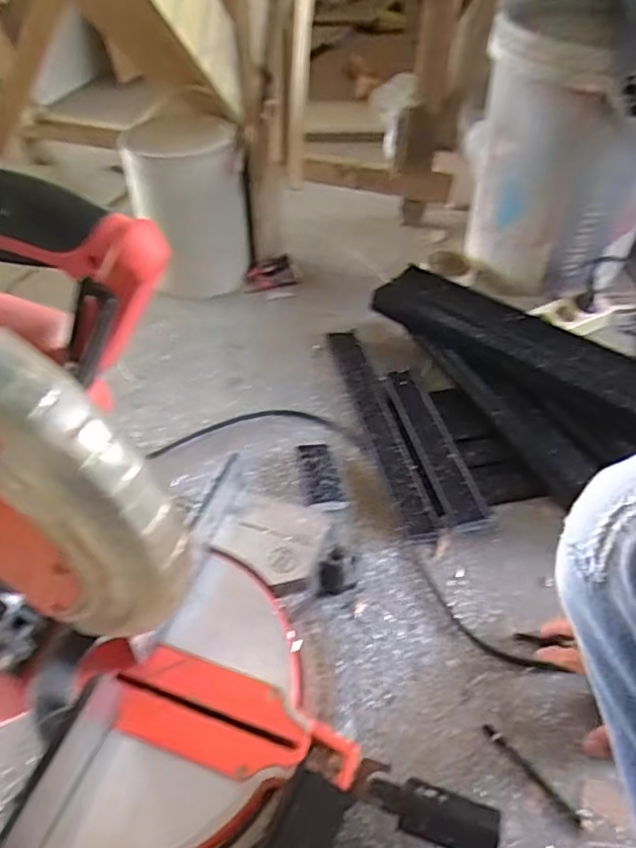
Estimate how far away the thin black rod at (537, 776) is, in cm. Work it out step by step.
Edges: (483, 724), (582, 825)
Real span: about 12.4 cm
Span in pixels = sqrt((582 - 483)^2 + (825 - 724)^2) = 141 px
Focal length: about 610 px
Depth = focal length * real span / span in pixels = 610 * 12.4 / 141 = 53.6 cm
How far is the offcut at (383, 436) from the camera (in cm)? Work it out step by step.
Edges: (340, 333), (429, 539)
Real span: about 30.5 cm
Span in pixels = sqrt((429 - 340)^2 + (539 - 333)^2) = 224 px
Depth = focal length * real span / span in pixels = 610 * 30.5 / 224 = 83.1 cm
